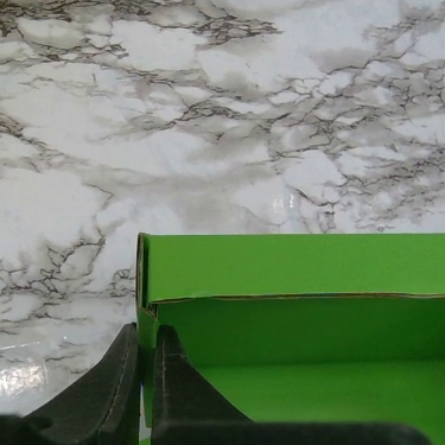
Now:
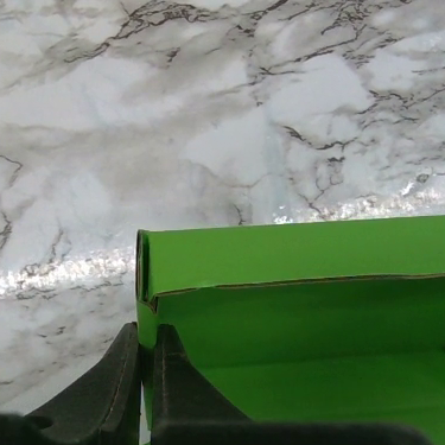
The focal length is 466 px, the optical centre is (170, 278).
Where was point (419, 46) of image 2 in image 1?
[364, 153]
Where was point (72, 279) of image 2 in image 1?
hidden
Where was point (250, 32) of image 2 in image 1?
[268, 130]
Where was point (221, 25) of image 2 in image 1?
[249, 123]
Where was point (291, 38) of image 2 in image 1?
[292, 137]
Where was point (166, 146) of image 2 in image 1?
[220, 193]
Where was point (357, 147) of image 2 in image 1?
[341, 207]
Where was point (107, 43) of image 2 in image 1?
[174, 122]
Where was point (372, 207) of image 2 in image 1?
hidden
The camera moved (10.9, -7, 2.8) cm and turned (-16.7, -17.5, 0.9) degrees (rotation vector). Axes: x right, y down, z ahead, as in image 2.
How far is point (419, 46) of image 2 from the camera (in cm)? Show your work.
In image 1: (364, 153)
Lens distortion: small
Corrected for the turn = (364, 153) rotated by (16.7, 17.5, -0.9) degrees = (612, -69)
Disparity in x = 612 − 419 = 193 px
Pixels from centre = 612 − 170 = 442 px
Depth = (focal length × move right − pixels from centre × move ahead) / disparity = (466 × 10.9 − 442 × 2.8) / 193 = (5079.4 − 1237.6) / 193 = 3841.8 / 193 = 19.9 cm
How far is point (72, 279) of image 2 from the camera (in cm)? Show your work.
In image 1: hidden, so can't triangulate
Estimated depth ≈ 20.3 cm
